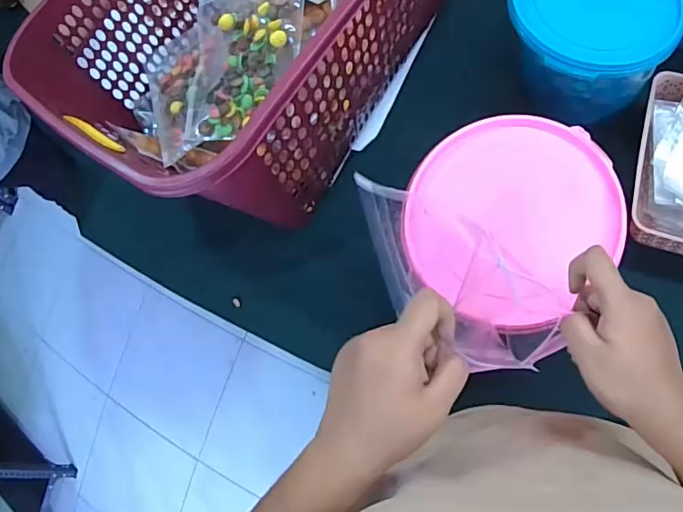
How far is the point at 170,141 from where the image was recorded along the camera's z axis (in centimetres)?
70.3

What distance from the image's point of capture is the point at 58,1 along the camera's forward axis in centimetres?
61.5

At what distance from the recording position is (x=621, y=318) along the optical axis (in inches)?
12.97

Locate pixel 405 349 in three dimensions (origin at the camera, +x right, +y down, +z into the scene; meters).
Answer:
(0.038, 0.058, 0.340)

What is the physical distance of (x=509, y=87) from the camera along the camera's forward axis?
0.700m

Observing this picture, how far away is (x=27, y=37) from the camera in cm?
59.1

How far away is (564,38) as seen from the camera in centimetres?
55.4

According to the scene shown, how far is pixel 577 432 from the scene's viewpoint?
1.319ft

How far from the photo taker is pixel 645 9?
0.517m

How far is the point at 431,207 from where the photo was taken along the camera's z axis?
51.5 cm

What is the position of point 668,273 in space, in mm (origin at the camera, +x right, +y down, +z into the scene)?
(441, 33, 667)
